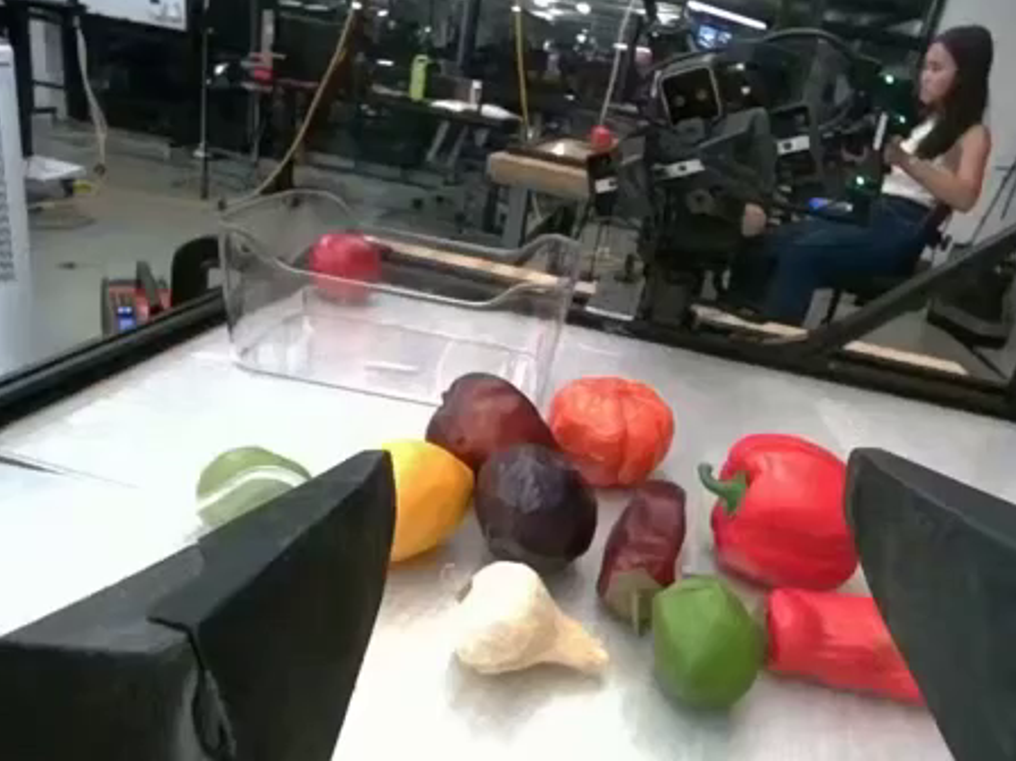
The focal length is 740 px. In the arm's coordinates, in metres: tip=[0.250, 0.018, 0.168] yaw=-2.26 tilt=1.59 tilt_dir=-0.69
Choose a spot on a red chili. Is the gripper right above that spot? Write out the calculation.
Red chili: pixel (830, 644)
Spot straight below the gripper: below the picture
Error right in the picture ≈ 0.145 m
Error up in the picture ≈ 0.174 m
Picture right, in the arm's axes = (cos(yaw), sin(yaw)) = (cos(-2.26), sin(-2.26)) = (-0.636, -0.772)
Picture up, in the arm's axes = (-sin(yaw), cos(yaw)) = (0.772, -0.636)
Move = error right × picture right + error up × picture up = 0.145 × (-0.636, -0.772) + 0.174 × (0.772, -0.636) = (0.042, -0.223) m
Goal = tip + move = (0.250, 0.018) + (0.042, -0.223) = (0.292, -0.205) m
Length of the move = √(0.042² + (-0.223)²) = 0.227 m
Lined up (within 0.02 m)? 0.227 ≥ 0.02, so no
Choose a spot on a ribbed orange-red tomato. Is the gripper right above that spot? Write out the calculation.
Ribbed orange-red tomato: pixel (614, 423)
Spot straight below the gripper: below the picture
Error right in the picture ≈ 0.050 m
Error up in the picture ≈ 0.317 m
Picture right, in the arm's axes = (cos(yaw), sin(yaw)) = (cos(-2.26), sin(-2.26)) = (-0.636, -0.772)
Picture up, in the arm's axes = (-sin(yaw), cos(yaw)) = (0.772, -0.636)
Move = error right × picture right + error up × picture up = 0.050 × (-0.636, -0.772) + 0.317 × (0.772, -0.636) = (0.213, -0.240) m
Goal = tip + move = (0.250, 0.018) + (0.213, -0.240) = (0.463, -0.222) m
Length of the move = √(0.213² + (-0.240)²) = 0.321 m
Lined up (within 0.02 m)? 0.321 ≥ 0.02, so no
